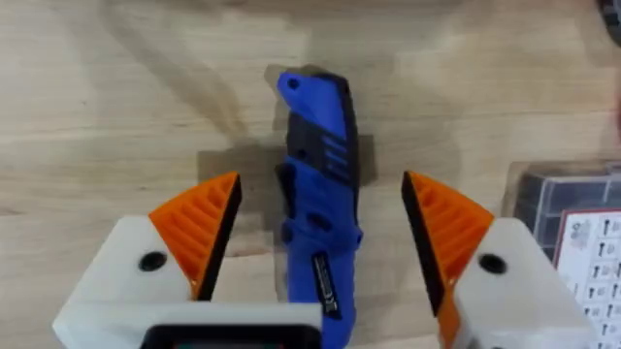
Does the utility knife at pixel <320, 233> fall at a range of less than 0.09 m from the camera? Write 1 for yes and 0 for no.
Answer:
0
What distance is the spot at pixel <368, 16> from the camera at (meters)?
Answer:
about 0.237 m
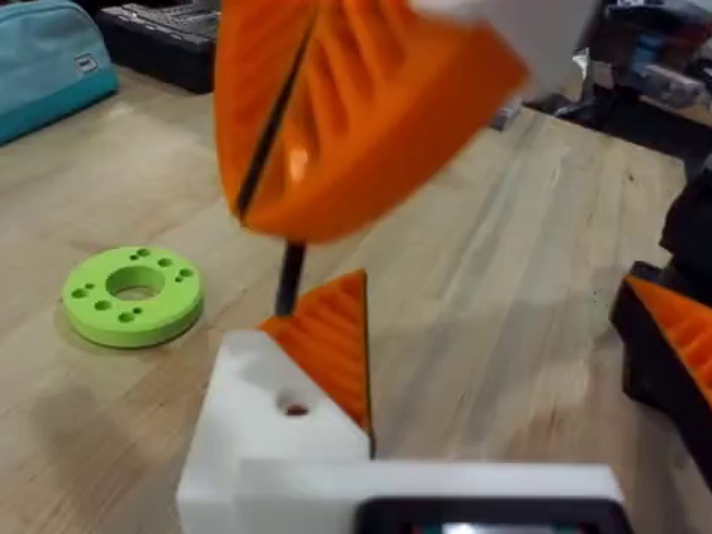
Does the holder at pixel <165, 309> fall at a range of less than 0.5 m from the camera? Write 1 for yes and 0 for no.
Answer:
1
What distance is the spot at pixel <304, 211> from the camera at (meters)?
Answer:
about 0.097 m
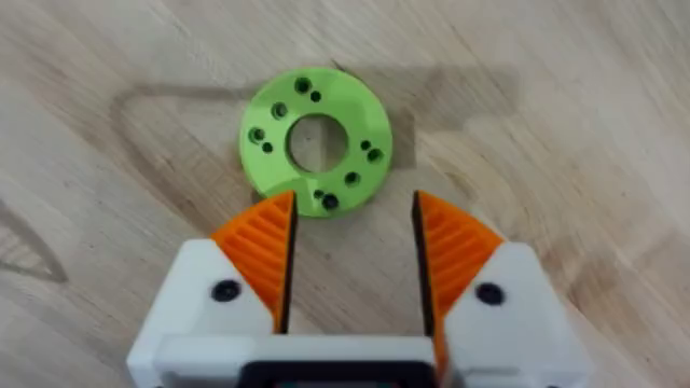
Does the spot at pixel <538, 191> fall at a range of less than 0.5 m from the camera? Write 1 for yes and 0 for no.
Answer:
1
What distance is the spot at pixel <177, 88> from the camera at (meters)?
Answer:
about 0.234 m
